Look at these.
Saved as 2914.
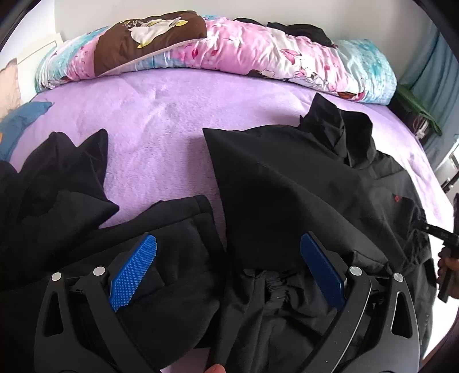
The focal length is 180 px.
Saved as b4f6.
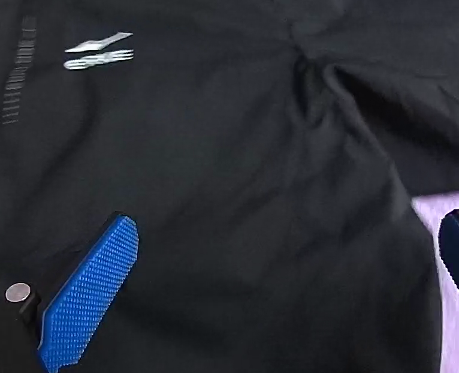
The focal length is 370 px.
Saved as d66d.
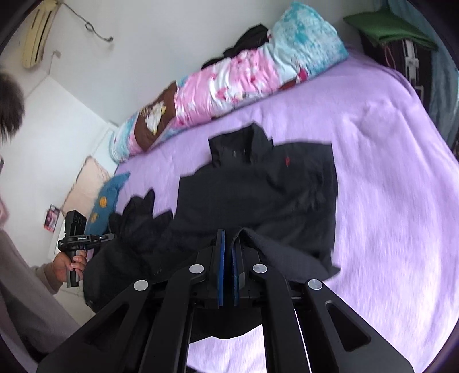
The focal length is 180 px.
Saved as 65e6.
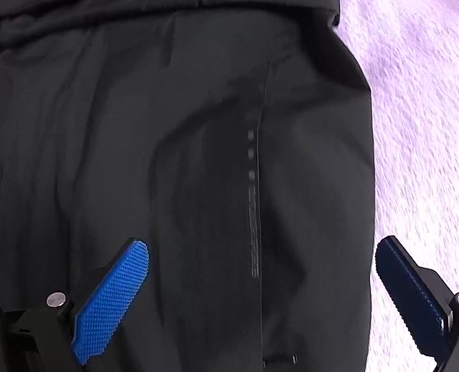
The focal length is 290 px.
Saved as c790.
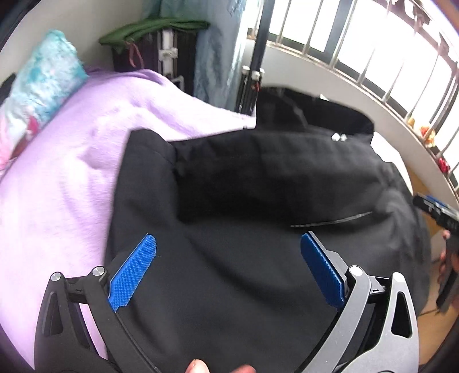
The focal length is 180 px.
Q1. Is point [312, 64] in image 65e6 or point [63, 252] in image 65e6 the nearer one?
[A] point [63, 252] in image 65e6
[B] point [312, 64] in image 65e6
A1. A

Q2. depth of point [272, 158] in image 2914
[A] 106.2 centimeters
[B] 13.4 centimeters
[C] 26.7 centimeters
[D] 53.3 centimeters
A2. C

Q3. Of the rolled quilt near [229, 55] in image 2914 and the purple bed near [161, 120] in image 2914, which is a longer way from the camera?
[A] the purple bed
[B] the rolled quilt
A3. B

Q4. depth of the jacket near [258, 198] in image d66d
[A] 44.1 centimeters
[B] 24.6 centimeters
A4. A

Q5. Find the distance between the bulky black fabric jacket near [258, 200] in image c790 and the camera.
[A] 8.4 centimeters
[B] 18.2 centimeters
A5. B

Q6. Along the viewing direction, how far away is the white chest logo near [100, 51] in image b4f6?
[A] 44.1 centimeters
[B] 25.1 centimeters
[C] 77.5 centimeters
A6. B

